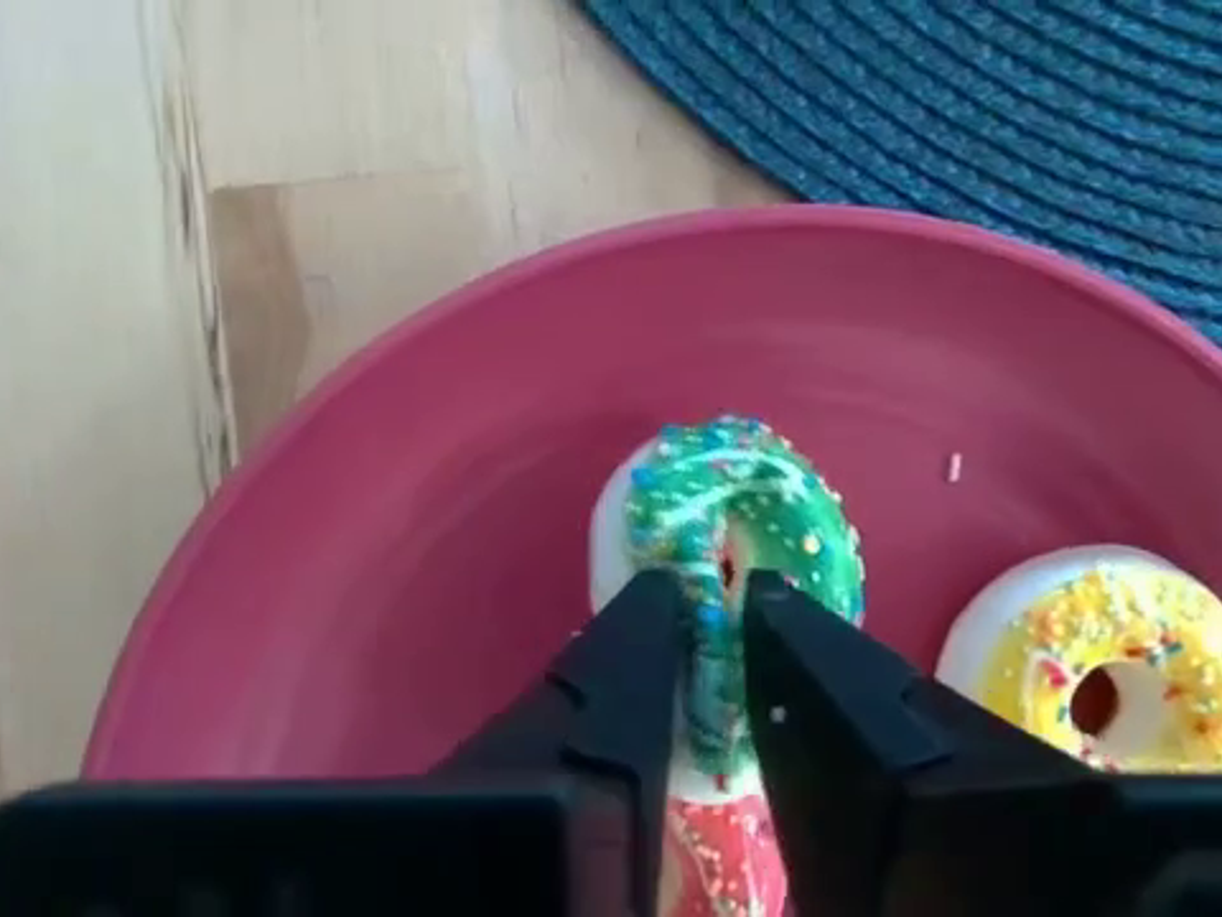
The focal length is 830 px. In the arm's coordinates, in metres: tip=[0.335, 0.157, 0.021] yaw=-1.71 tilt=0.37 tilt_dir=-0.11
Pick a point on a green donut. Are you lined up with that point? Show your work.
Green donut: at (724, 533)
Going straight down, the gripper lands at: (696, 579)
Offset right in the picture ≈ 0.002 m
Offset up in the picture ≈ 0.009 m
Picture right, in the arm's axes = (cos(yaw), sin(yaw)) = (cos(-1.71), sin(-1.71)) = (-0.139, -0.990)
Picture up, in the arm's axes = (-sin(yaw), cos(yaw)) = (0.990, -0.139)
Move = offset right * picture right + offset up * picture up = 0.002 * (-0.139, -0.990) + 0.009 * (0.990, -0.139) = (0.009, -0.003) m
Target = tip + move = (0.335, 0.157) + (0.009, -0.003) = (0.344, 0.154) m
Distance to move = sqrt(0.009^2 + (-0.003)^2) = 0.009 m
Lined up (within 0.02 m)? 0.009 < 0.02, so yes
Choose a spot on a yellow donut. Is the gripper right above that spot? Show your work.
Yellow donut: at (1106, 666)
Going straight down, the gripper lands at: (696, 579)
Offset right in the picture ≈ 0.057 m
Offset up in the picture ≈ -0.010 m
Picture right, in the arm's axes = (cos(yaw), sin(yaw)) = (cos(-1.71), sin(-1.71)) = (-0.139, -0.990)
Picture up, in the arm's axes = (-sin(yaw), cos(yaw)) = (0.990, -0.139)
Move = offset right * picture right + offset up * picture up = 0.057 * (-0.139, -0.990) + (-0.010) * (0.990, -0.139) = (-0.018, -0.055) m
Target = tip + move = (0.335, 0.157) + (-0.018, -0.055) = (0.317, 0.102) m
Distance to move = sqrt((-0.018)^2 + (-0.055)^2) = 0.058 m
Lined up (within 0.02 m)? 0.058 >= 0.02, so no
